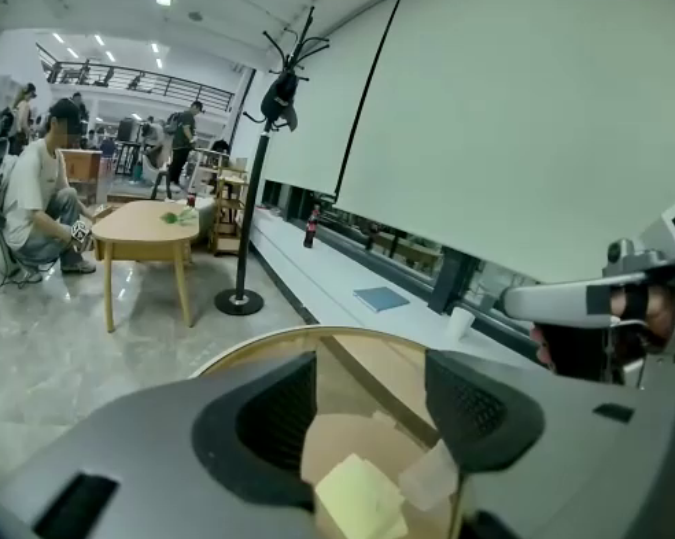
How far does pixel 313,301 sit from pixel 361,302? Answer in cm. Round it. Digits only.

42

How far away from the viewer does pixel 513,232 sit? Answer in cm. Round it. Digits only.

52

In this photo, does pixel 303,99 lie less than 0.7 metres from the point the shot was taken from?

No.

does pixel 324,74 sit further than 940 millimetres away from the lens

Yes.

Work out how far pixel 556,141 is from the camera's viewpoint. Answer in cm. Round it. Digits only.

36

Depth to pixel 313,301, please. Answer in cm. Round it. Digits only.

115

